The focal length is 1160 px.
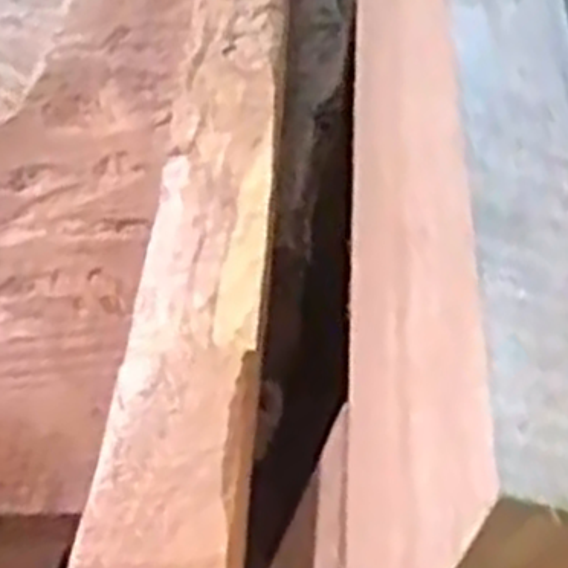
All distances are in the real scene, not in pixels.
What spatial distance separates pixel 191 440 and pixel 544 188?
0.118 meters

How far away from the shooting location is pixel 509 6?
0.322m

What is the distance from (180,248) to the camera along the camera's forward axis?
0.385 m

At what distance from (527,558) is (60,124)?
0.322 metres

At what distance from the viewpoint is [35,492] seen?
0.336 metres

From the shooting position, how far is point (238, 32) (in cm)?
46.6

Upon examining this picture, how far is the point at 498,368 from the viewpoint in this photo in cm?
21.6

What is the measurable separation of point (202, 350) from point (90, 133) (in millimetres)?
158

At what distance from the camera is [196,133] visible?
0.429 metres

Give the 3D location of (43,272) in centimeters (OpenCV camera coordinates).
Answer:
(-8.6, -0.4, 40.9)

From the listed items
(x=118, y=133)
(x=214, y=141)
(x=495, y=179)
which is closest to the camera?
(x=495, y=179)

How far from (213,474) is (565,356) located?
0.116 metres

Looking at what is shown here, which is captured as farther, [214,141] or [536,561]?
[214,141]

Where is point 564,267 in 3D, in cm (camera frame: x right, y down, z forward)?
(5.7, -0.3, 24.4)

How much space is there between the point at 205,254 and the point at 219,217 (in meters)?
0.019

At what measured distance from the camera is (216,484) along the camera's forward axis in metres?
0.303

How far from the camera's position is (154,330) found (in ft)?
1.180

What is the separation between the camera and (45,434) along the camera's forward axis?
35.3 cm

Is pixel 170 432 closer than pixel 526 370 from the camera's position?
No

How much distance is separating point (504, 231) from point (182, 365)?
0.415 feet

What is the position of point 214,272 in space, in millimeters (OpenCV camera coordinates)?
(-22, -4, 375)

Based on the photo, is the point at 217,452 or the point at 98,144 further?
the point at 98,144

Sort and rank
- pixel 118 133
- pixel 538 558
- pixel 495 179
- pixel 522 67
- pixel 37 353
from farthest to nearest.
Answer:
pixel 118 133, pixel 37 353, pixel 522 67, pixel 495 179, pixel 538 558
